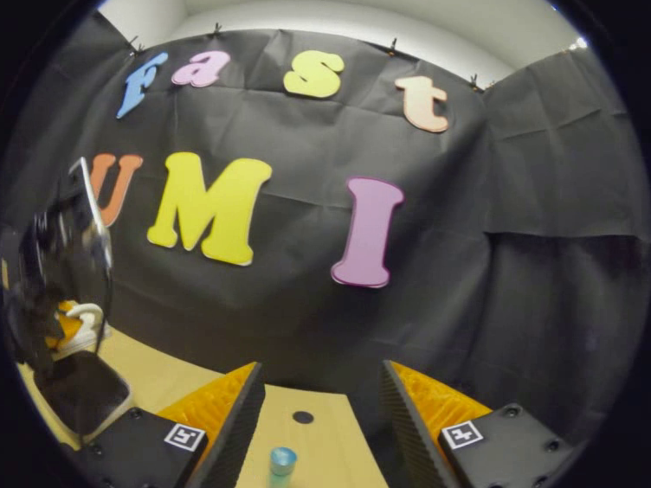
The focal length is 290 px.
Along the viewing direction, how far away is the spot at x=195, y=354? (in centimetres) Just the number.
72.4
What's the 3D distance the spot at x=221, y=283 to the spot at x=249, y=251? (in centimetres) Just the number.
12.7
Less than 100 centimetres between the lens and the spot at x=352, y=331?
Yes.
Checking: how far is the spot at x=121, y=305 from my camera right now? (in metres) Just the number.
0.694
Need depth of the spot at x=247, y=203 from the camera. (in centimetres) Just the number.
74.8
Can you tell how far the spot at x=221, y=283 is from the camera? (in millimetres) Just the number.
727
